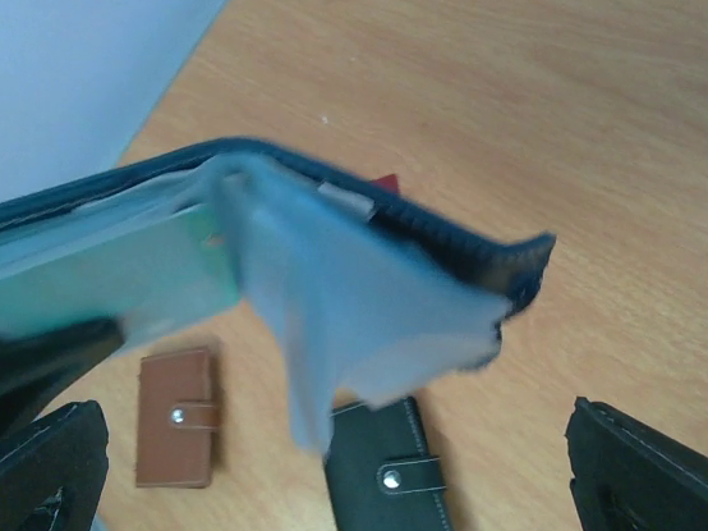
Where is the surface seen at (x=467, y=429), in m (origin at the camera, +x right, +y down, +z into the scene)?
(0.072, 0.104, 0.327)

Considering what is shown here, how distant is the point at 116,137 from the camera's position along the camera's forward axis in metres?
0.585

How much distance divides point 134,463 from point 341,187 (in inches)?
16.33

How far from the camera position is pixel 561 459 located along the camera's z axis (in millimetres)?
303

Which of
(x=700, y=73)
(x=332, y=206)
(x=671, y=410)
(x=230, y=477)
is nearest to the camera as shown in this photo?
(x=332, y=206)

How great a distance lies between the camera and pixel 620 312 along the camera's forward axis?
12.19 inches

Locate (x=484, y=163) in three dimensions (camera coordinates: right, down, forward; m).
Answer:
(0.095, -0.074, 0.366)

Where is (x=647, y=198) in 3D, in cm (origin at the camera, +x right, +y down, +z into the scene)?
(18.4, -4.2, 31.9)

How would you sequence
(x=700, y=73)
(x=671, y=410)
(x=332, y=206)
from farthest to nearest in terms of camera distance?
(x=700, y=73) → (x=671, y=410) → (x=332, y=206)

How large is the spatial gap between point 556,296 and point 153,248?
275 mm

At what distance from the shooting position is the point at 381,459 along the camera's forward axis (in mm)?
323

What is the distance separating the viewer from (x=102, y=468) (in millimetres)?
94

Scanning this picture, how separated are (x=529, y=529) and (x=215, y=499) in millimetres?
226

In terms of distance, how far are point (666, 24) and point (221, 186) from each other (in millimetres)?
365

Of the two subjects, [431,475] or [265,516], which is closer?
[431,475]

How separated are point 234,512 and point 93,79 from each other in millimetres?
461

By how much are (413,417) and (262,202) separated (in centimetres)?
25.3

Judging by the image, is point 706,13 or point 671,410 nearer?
point 671,410

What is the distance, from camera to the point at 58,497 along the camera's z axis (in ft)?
0.264

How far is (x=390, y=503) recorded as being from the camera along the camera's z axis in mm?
314

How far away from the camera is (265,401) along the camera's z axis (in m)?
0.387

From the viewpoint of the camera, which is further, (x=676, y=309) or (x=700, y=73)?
(x=700, y=73)

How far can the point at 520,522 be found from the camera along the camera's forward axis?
30.3 cm
